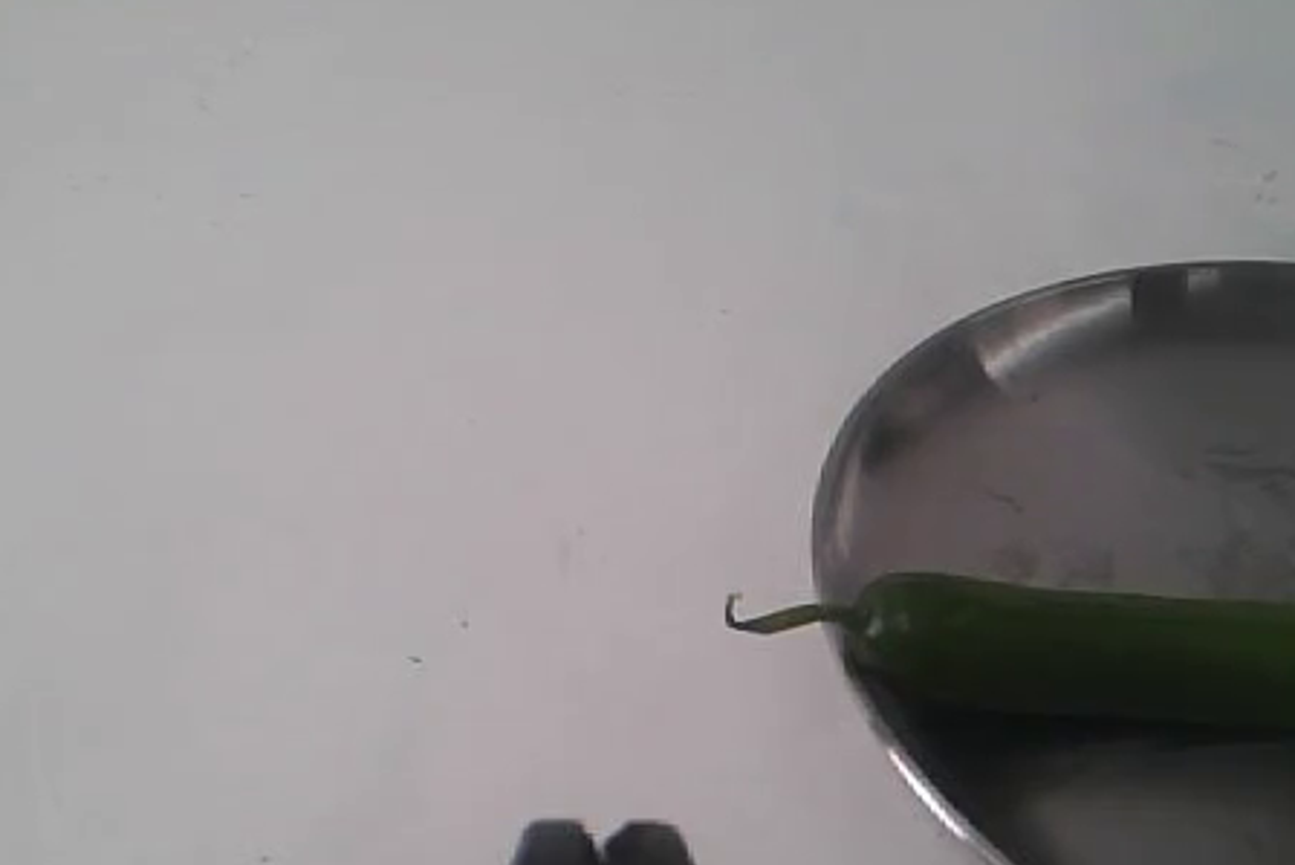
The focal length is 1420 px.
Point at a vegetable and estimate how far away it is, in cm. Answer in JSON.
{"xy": [1137, 655], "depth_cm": 28.0}
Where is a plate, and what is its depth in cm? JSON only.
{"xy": [1166, 383], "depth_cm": 38.9}
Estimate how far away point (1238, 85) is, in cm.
55.2
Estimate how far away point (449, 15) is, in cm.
62.5
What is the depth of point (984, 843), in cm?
26.5
